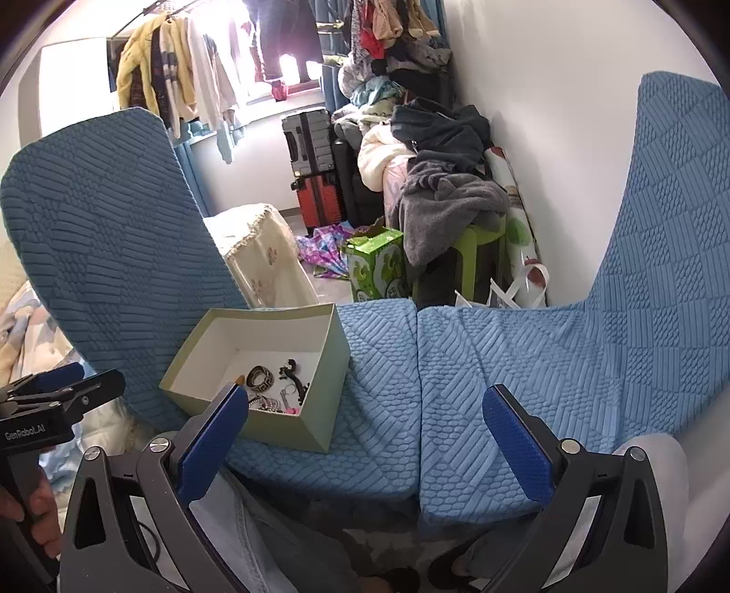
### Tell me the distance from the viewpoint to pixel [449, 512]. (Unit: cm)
It's 23.9 cm away.

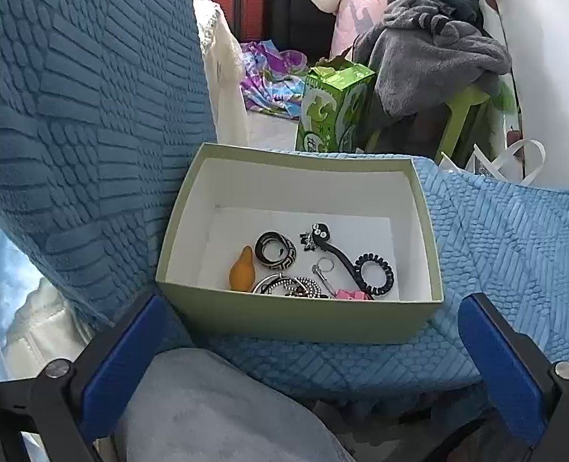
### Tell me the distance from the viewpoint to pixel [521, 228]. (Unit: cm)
It's 45.2 cm away.

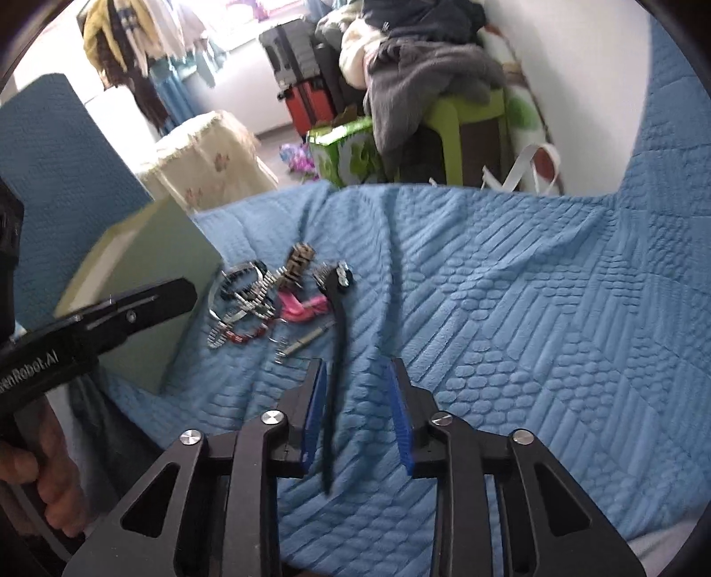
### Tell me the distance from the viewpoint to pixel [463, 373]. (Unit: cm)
It's 16.2 cm away.

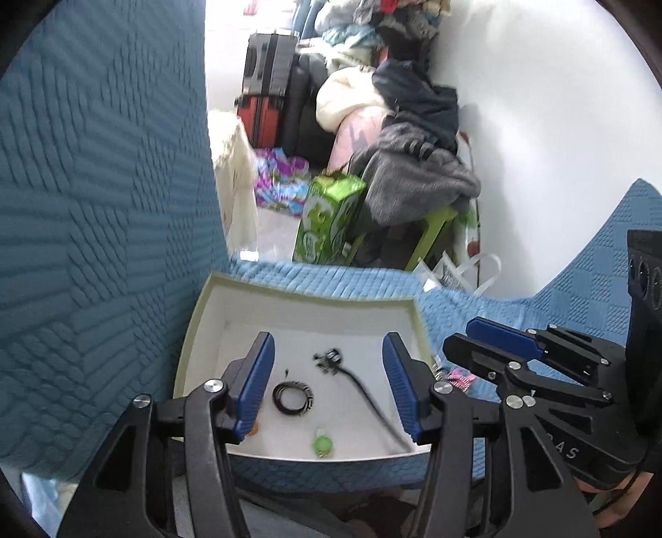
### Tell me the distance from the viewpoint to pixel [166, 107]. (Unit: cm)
It's 14.4 cm away.

